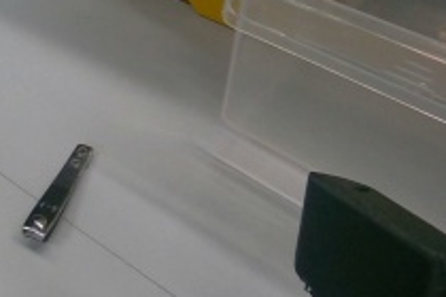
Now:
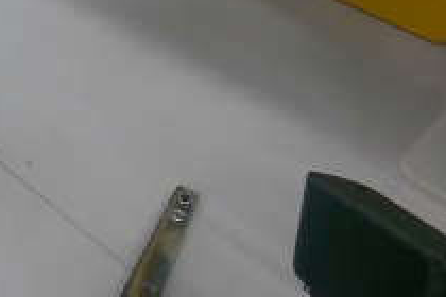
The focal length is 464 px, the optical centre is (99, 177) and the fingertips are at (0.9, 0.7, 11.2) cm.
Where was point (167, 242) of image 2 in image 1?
[66, 179]
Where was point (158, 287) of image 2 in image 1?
[57, 208]
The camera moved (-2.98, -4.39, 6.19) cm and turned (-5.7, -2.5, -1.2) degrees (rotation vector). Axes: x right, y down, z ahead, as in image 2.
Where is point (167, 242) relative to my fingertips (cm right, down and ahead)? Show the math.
Same point in image 1: (66, 179)
Lens distortion: small
With the camera's turn undone = (66, 179) rotated by (5.7, 2.5, 1.2) degrees = (87, 132)
Disparity in y = 132 - 242 = -110 px
Pixels from centre = 132 - 177 = -45 px
Depth = (focal length × move down - pixels from centre × move ahead) / disparity = (464 × (-4.39) - (-45) × 6.19) / (-110) = (-2036.96 - (-278.55)) / (-110) = -1758.41 / (-110) = 16.0 cm
Right of the camera = (x - centre x) × depth / focal length = (167 - 99) × 16.0 / 464 = 2.3 cm
Down from the camera = (y - centre y) × depth / focal length = (242 - 177) × 16.0 / 464 = 2.2 cm
From the fingertips = (right, down, depth) - fingertips = (2.3, 2.2, 16.0) - (0.9, 0.7, 11.2) = (1.4, 1.5, 4.8) cm
Between the fingers? no
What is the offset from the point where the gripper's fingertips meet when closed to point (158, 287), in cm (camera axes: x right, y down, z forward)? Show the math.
Same point in image 1: (57, 208)
Lens distortion: small
With the camera's turn undone = (57, 208) rotated by (5.7, 2.5, 1.2) degrees = (77, 161)
Disparity in y = 161 - 287 = -126 px
Pixels from centre = 161 - 177 = -16 px
Depth = (focal length × move down - pixels from centre × move ahead) / disparity = (464 × (-4.39) - (-16) × 6.19) / (-126) = (-2036.96 - (-99.04)) / (-126) = -1937.92 / (-126) = 15.4 cm
Right of the camera = (x - centre x) × depth / focal length = (158 - 99) × 15.4 / 464 = 2.0 cm
Down from the camera = (y - centre y) × depth / focal length = (287 - 177) × 15.4 / 464 = 3.7 cm
From the fingertips = (right, down, depth) - fingertips = (2.0, 3.7, 15.4) - (0.9, 0.7, 11.2) = (1.1, 3.0, 4.2) cm
Between the fingers? no
